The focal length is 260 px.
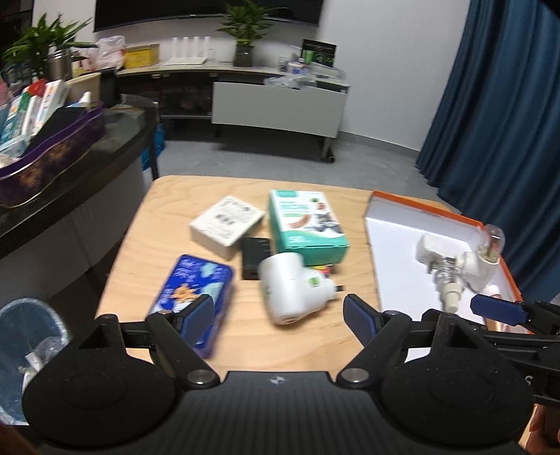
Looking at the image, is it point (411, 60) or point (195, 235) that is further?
point (411, 60)

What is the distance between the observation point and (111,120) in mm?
431

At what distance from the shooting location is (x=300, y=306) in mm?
219

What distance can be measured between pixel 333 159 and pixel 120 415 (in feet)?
4.892

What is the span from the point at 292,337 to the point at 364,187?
117.5 cm

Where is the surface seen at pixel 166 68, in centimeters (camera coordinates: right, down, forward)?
(-59.1, -89.9, 105.0)

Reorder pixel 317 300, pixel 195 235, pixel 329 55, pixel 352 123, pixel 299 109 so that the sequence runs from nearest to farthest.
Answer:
1. pixel 317 300
2. pixel 195 235
3. pixel 299 109
4. pixel 329 55
5. pixel 352 123

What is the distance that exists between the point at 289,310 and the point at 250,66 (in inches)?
52.82

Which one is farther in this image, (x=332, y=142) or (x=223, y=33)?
(x=332, y=142)

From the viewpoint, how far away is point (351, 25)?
1110mm

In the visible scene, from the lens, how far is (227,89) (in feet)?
3.301

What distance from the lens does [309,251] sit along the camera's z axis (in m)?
0.262

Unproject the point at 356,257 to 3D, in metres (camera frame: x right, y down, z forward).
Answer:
(0.101, 0.023, 0.332)

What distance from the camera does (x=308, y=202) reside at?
0.313 m

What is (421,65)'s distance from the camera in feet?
4.042

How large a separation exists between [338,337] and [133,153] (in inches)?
15.92

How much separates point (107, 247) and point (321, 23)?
5.149 ft

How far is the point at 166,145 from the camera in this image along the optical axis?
129.7 centimetres

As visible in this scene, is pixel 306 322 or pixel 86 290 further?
pixel 86 290

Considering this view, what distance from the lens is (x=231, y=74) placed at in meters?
1.066

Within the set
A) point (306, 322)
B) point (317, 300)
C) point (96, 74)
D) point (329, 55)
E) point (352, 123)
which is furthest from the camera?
point (352, 123)

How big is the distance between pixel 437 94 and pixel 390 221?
166.0 centimetres

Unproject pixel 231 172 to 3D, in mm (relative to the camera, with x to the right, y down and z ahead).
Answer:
(-225, -316, 1173)
